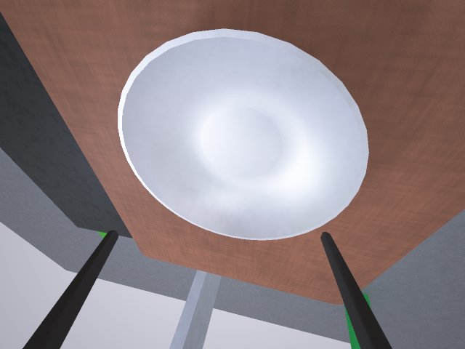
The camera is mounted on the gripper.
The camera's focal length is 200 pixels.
the bowl at [243, 134] forward separation from the jaw tips along the tool axis	9 cm
pixel [208, 144] forward separation from the jaw tips along the tool axis	9 cm
pixel [439, 143] forward separation from the jaw tips along the tool axis	6 cm
pixel [26, 1] forward separation from the jaw tips along the tool axis	12 cm
left or right from the fingertips to the bowl at [243, 134]	right
pixel [439, 143] left/right from fingers	right 15 cm
lateral move to align with pixel [26, 1]	left 14 cm
